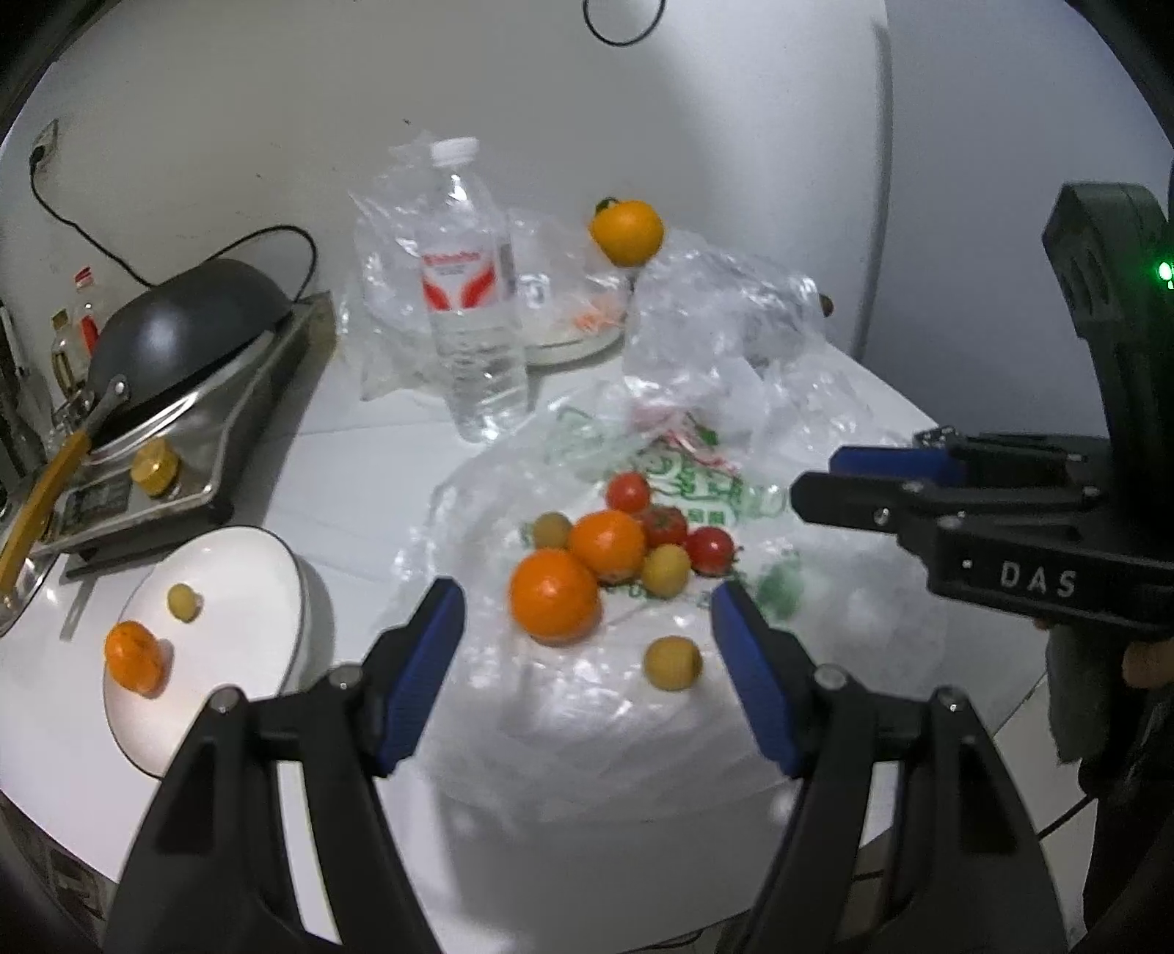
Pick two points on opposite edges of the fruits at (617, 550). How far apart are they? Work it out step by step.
Physical size ≈ 3.9 cm
Opposite edges: (585, 516), (638, 571)
Size in the image = √((638 - 585)² + (571 - 516)²) = 76 px
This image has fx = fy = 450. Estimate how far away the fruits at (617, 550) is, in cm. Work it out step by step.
Depth = focal length · physical size / size in the image = 450 · 3.9 / 76 = 23.1 cm
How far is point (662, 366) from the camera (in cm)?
29.3
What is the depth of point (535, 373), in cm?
43.0
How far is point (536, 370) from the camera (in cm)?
43.6
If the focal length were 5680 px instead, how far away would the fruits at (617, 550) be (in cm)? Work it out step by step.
Depth = focal length · physical size / size in the image = 5680 · 3.9 / 76 = 291.5 cm
